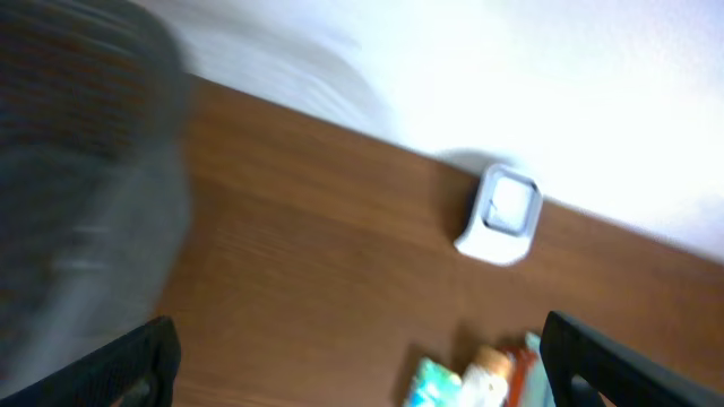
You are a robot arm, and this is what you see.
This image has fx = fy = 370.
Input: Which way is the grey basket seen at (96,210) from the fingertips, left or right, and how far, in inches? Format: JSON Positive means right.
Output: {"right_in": -5.9}
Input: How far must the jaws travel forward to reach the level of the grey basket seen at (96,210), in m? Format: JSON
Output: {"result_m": 0.112}
